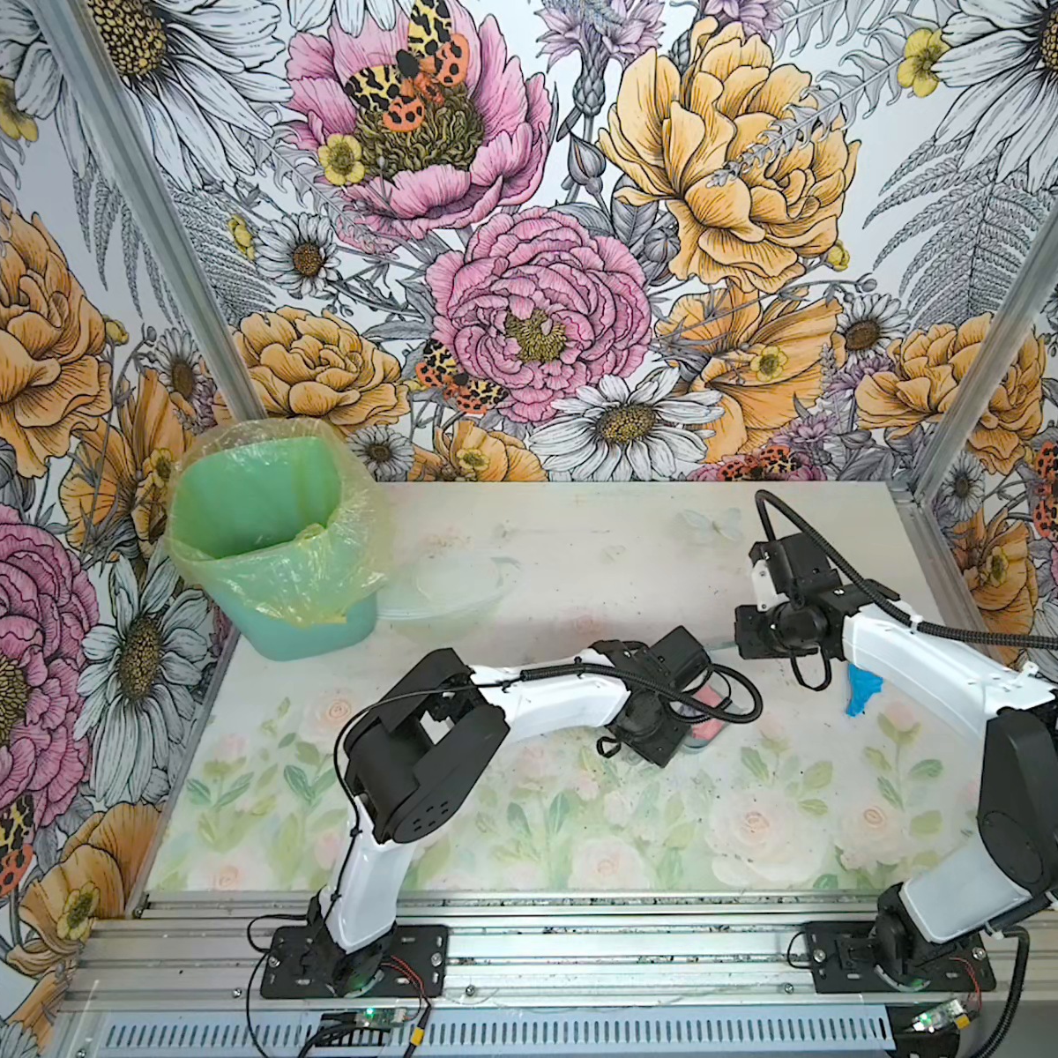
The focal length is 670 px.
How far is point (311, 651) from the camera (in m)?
1.005
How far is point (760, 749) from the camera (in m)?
0.920
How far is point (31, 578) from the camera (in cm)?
68.4
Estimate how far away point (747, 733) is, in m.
0.933
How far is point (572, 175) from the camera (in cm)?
86.3
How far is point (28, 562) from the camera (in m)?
0.682
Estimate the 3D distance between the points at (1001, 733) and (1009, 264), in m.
0.795
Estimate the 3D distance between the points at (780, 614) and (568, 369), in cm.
53.6
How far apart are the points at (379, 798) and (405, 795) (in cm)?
2.6
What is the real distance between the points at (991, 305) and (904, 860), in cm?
80.1
